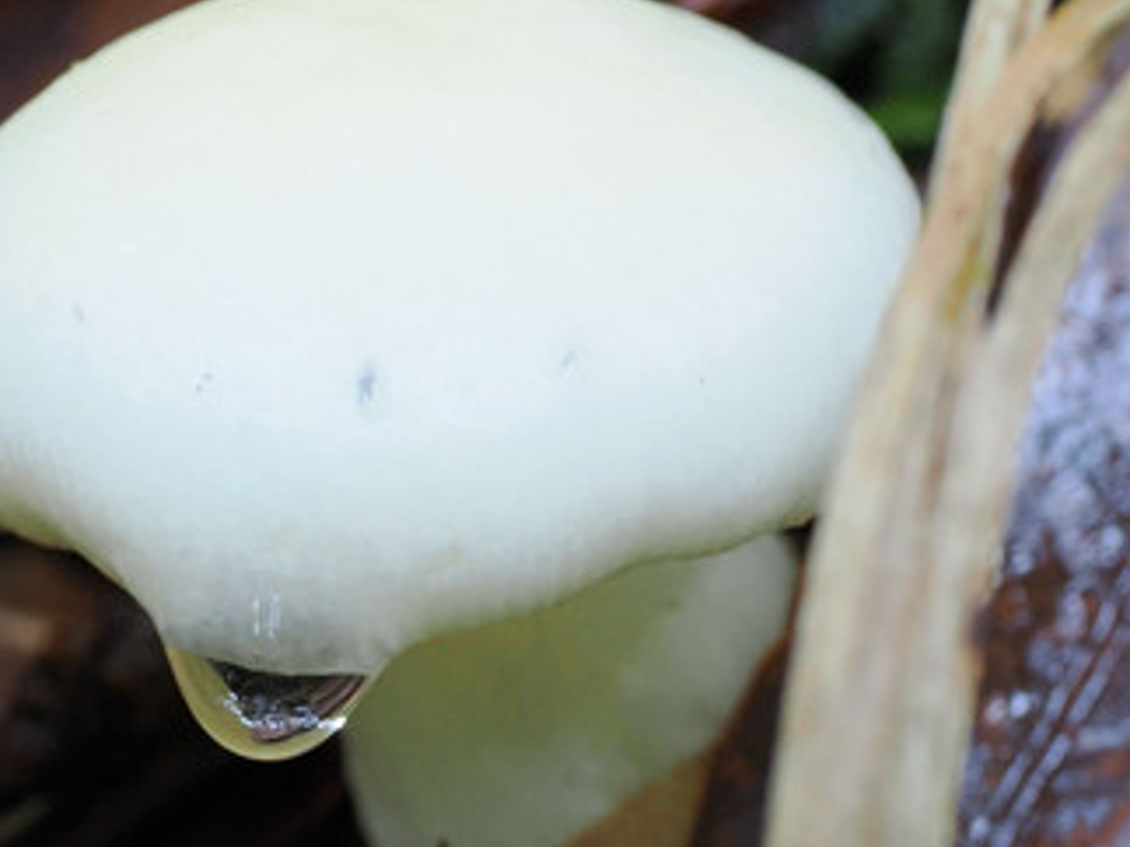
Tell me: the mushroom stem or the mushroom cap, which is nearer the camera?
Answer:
the mushroom cap
